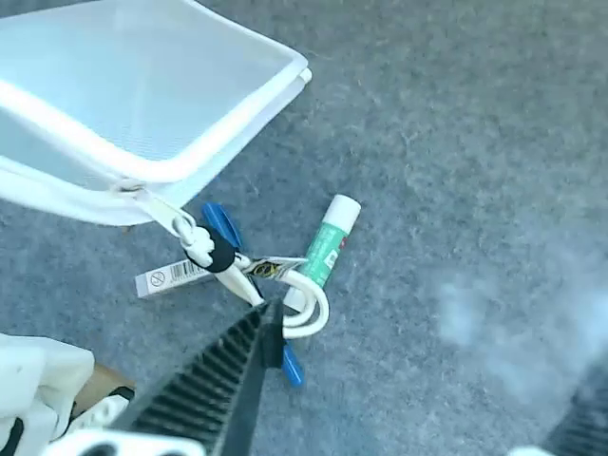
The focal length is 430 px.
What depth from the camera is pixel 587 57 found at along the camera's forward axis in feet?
0.97

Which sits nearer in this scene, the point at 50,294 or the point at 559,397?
the point at 559,397

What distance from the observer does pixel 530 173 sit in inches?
11.10

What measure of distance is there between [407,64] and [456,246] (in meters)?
0.14

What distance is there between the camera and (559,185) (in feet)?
0.91

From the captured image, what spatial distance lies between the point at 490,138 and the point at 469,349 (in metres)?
0.14

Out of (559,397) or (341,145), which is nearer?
(559,397)

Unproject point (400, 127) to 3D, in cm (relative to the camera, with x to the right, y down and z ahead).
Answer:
(6.0, -7.1, 30.3)

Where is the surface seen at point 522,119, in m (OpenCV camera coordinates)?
(0.141, -0.074, 0.292)

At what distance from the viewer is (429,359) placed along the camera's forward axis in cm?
26.4

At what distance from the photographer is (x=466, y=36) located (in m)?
0.31

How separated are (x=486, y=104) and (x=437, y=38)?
0.06m

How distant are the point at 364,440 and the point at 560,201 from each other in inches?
7.59

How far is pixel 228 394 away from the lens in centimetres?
9.0

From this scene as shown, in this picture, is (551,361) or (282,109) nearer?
(551,361)

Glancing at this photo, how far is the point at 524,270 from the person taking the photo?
0.879 feet

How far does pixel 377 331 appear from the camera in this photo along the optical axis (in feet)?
0.89

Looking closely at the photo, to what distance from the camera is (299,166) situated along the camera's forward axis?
306 mm

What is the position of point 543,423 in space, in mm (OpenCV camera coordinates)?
(131, 112, 246)

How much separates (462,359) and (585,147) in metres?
0.16

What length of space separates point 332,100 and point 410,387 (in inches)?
8.01
